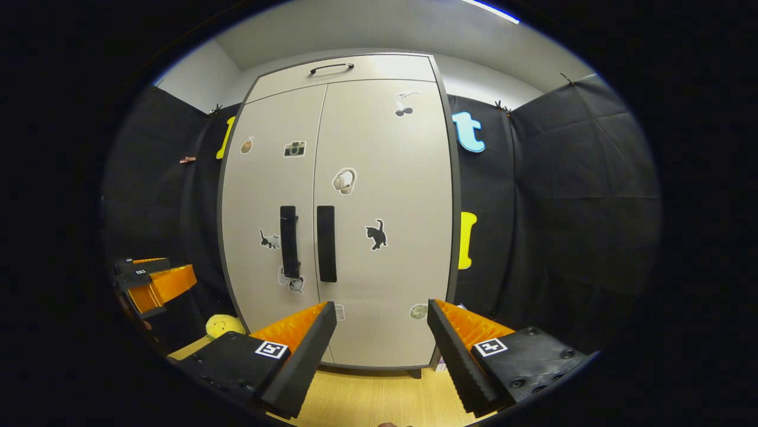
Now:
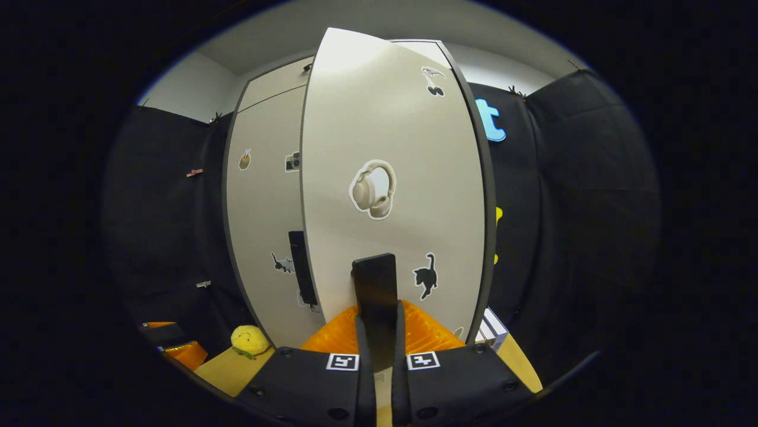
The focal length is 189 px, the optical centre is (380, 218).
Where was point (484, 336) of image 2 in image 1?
hidden
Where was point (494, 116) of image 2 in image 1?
[475, 129]
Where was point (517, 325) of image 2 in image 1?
hidden
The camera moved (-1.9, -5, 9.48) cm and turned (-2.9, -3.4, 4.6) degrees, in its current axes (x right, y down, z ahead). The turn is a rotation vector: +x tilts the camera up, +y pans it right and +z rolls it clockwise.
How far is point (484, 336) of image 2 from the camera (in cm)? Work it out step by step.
Match in image 1: hidden, so can't triangulate
Estimated depth: about 33.0 cm
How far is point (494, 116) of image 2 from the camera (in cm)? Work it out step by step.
Match in image 1: (475, 129)
Lens distortion: too large to triangulate
Estimated depth: about 57.5 cm
